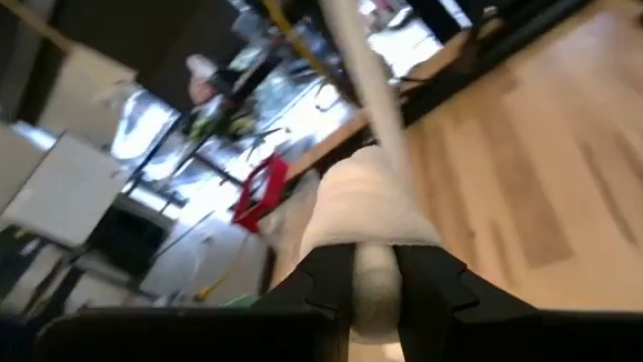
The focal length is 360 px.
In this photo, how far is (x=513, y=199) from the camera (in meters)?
0.42

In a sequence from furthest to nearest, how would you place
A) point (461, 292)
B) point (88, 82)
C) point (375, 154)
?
point (88, 82) → point (375, 154) → point (461, 292)

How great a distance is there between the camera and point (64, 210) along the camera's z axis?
3846 mm

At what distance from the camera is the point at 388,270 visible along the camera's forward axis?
86mm

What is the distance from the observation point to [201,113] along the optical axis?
2825 mm

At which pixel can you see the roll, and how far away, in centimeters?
(361, 205), 10.0 centimeters

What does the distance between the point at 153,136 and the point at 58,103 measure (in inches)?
40.42

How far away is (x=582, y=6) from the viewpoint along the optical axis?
0.50 metres

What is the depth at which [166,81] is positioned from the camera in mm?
3645

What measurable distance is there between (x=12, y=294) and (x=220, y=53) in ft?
8.36

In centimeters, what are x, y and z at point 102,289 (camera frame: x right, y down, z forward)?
(-202.6, 100.4, 335.3)

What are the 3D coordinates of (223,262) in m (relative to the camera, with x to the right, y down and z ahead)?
(-0.816, 0.683, 3.020)

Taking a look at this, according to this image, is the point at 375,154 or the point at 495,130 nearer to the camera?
the point at 375,154

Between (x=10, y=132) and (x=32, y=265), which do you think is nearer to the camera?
(x=32, y=265)

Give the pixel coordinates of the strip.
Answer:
(355,46)

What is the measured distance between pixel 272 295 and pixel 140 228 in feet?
16.58

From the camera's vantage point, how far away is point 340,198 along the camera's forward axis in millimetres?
105

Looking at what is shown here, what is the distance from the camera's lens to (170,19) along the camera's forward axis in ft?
10.65

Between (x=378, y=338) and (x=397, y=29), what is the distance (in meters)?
3.19
